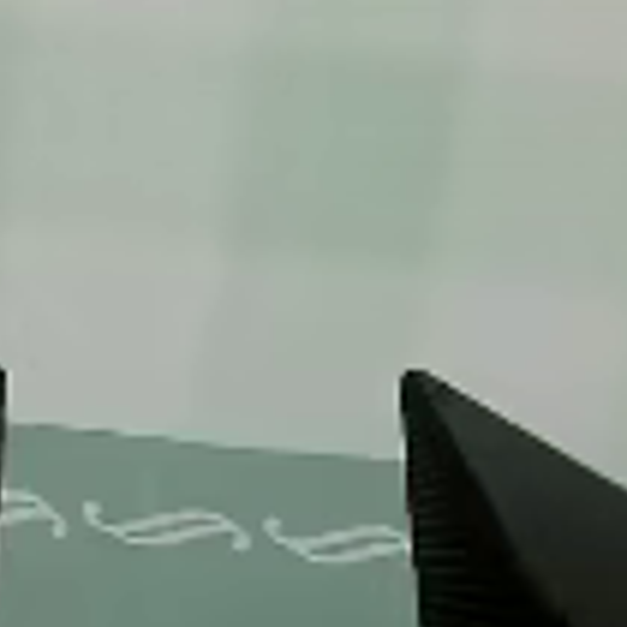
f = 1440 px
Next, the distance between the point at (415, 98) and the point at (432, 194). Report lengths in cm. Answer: 1.8 cm
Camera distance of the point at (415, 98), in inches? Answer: 9.9 in
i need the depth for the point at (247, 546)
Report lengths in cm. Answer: 27.9 cm
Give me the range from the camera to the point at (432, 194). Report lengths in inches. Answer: 10.1 in
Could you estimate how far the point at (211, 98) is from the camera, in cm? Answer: 24.9 cm
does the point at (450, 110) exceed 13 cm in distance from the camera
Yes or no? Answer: Yes
